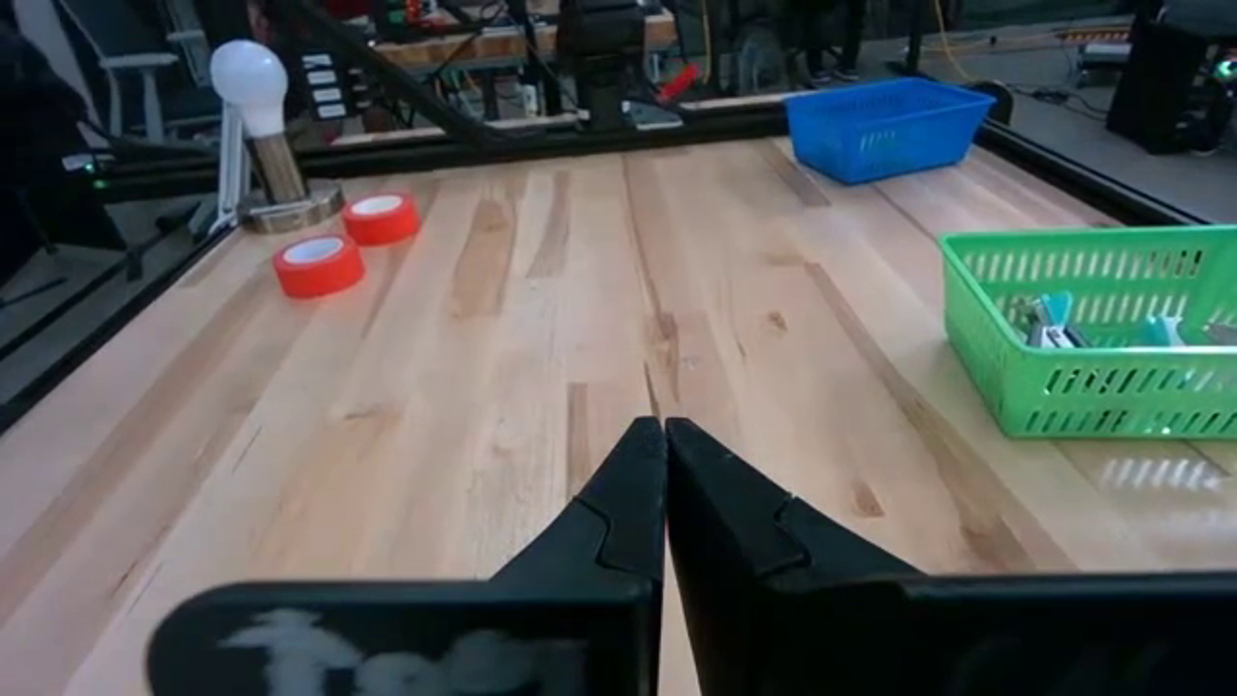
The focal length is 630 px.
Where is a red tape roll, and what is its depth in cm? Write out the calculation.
Position in the image: (379, 219)
Opposite edges: (347, 226), (415, 212)
Apparent size = √((415 − 347)² + (226 − 212)²) = 69 px
True size ≈ 5.6 cm
Distance from the camera = focal length × true size ÷ apparent size = 630 × 5.6 ÷ 69 = 51.1 cm
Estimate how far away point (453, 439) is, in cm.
31.4
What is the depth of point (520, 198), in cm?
58.9
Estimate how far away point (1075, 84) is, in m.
3.621
